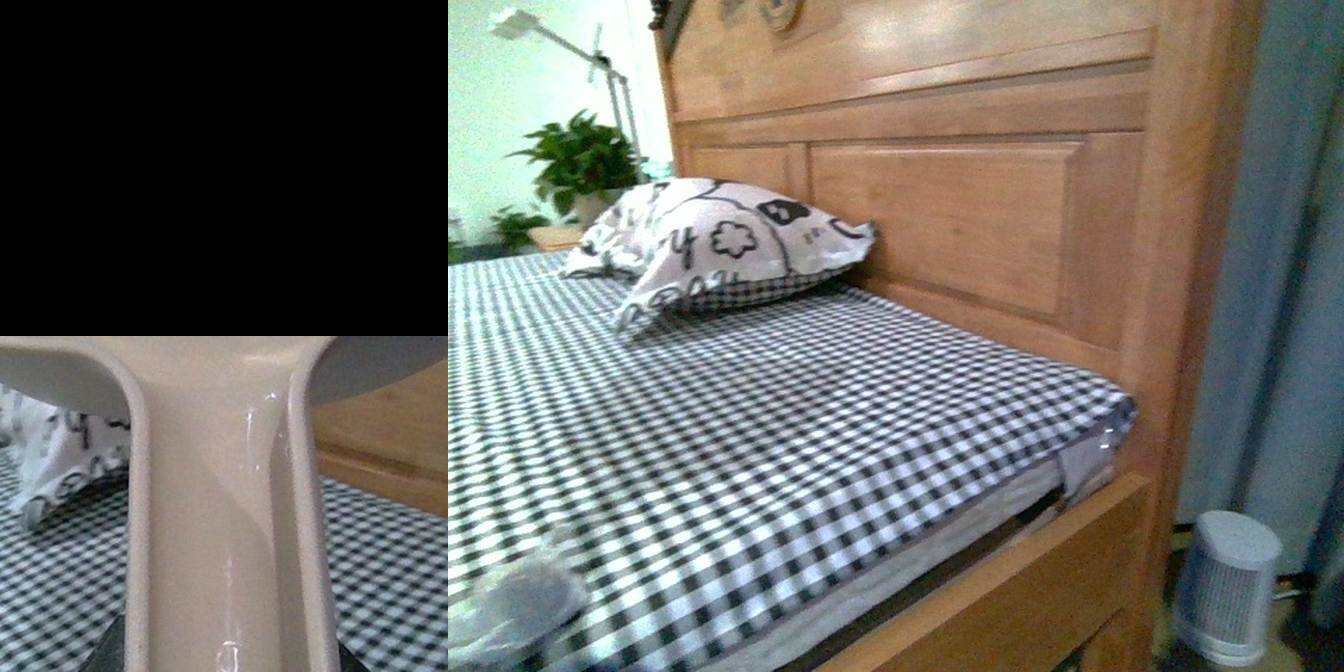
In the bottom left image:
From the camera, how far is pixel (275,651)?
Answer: 3.7 inches
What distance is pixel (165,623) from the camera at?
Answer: 3.6 inches
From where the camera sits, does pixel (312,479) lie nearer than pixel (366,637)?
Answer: Yes
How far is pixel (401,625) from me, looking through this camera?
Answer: 22.8 inches
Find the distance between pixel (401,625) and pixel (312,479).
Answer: 20.6 inches
